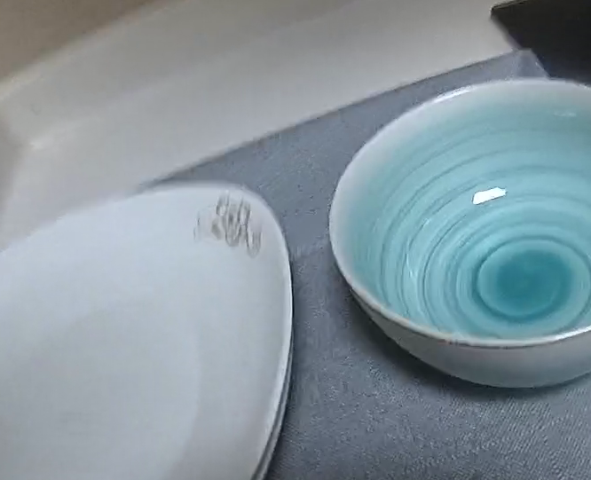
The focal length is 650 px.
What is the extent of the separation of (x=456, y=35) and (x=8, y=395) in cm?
31.4

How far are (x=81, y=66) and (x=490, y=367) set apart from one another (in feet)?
1.321

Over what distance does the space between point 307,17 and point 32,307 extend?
0.279m

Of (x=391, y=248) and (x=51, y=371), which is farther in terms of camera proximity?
(x=51, y=371)

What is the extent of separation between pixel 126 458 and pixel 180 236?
9.9cm

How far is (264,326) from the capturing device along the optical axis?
226 mm

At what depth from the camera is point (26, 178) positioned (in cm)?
46.3

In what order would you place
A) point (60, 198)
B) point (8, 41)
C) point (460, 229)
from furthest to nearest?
1. point (8, 41)
2. point (60, 198)
3. point (460, 229)

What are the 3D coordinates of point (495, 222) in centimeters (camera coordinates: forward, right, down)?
(24.3, 7.6, -0.8)

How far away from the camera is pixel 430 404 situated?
0.695ft

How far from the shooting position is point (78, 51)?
1.531 feet

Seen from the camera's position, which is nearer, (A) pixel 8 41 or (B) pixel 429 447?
(B) pixel 429 447

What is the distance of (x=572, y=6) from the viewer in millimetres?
354

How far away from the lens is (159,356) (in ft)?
0.854

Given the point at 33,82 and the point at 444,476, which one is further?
the point at 33,82

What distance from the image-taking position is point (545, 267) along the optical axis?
0.758ft

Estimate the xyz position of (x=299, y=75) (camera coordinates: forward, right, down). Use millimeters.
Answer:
(404, 4, -102)

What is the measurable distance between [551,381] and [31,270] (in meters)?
0.249

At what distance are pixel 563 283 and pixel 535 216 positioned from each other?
0.029 meters

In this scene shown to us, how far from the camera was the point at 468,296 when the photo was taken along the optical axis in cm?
23.3

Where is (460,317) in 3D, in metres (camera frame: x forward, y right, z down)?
(0.229, 0.059, 0.026)

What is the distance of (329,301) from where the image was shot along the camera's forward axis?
0.258 m

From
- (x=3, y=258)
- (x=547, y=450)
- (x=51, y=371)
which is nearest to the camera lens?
(x=547, y=450)
